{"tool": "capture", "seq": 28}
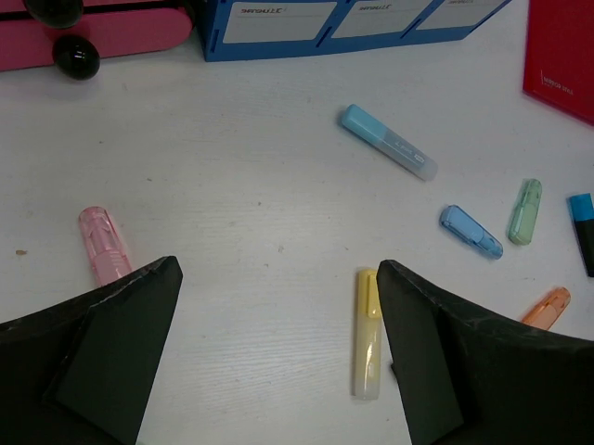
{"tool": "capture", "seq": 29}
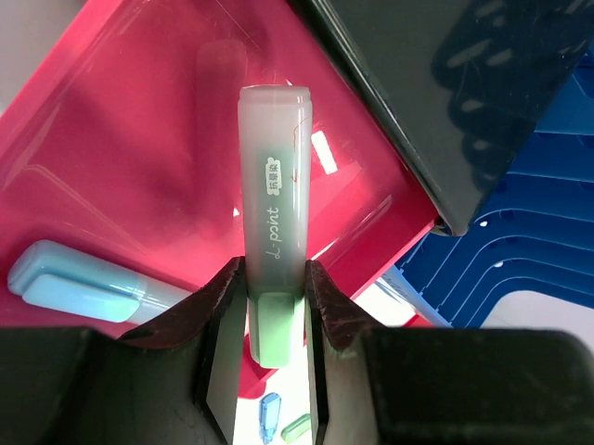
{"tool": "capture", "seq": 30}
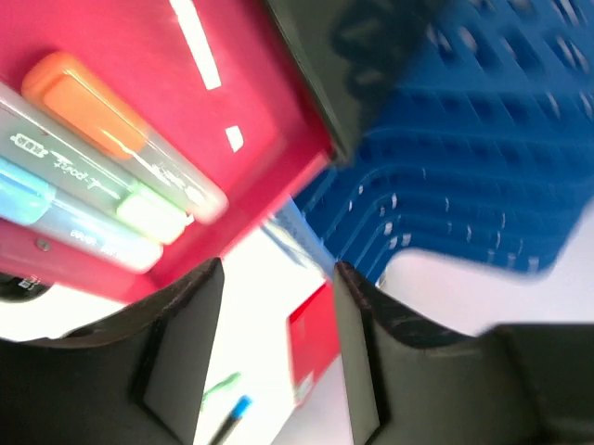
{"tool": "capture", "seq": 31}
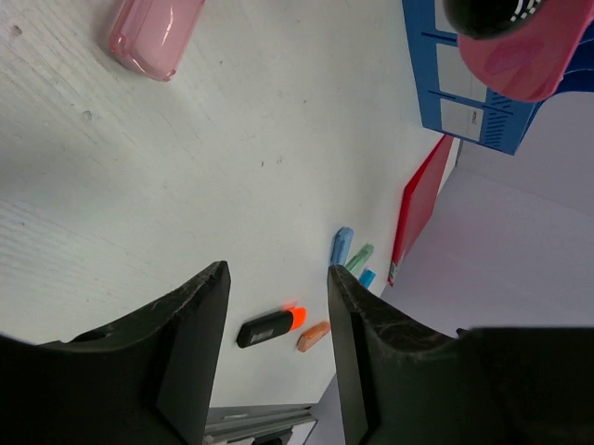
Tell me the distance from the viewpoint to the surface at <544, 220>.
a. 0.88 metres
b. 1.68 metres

a. 0.88 metres

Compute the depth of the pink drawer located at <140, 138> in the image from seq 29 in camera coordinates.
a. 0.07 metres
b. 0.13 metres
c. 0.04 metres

b. 0.13 metres

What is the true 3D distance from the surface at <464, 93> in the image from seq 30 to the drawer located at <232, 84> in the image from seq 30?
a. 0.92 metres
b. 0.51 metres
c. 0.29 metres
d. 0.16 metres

d. 0.16 metres

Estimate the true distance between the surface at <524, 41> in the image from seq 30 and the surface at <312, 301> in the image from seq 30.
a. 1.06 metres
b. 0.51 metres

b. 0.51 metres

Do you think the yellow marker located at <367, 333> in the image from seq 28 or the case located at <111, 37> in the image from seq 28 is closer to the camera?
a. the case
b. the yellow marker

a. the case

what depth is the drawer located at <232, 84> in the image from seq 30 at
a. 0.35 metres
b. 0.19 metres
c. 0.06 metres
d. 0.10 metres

b. 0.19 metres

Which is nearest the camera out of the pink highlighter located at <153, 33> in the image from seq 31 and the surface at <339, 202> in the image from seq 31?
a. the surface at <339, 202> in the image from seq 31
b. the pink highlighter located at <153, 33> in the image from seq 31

b. the pink highlighter located at <153, 33> in the image from seq 31

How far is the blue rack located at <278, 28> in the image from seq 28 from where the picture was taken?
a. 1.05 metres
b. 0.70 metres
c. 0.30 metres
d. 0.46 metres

c. 0.30 metres

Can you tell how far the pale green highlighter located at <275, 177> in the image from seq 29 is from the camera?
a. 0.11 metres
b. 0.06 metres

a. 0.11 metres

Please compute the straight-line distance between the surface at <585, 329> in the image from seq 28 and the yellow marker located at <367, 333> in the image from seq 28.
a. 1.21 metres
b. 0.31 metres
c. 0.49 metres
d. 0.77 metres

b. 0.31 metres

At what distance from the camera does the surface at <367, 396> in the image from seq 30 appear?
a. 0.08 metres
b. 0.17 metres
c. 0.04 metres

a. 0.08 metres

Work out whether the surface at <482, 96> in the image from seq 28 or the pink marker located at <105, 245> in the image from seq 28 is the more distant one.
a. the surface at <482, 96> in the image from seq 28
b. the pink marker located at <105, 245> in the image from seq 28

a. the surface at <482, 96> in the image from seq 28

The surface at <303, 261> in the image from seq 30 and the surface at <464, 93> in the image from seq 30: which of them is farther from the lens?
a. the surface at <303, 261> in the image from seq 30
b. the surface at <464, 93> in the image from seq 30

a. the surface at <303, 261> in the image from seq 30

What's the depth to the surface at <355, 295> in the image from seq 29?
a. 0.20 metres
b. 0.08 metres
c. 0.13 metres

a. 0.20 metres

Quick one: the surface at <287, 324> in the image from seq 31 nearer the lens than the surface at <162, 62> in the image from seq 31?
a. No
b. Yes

a. No

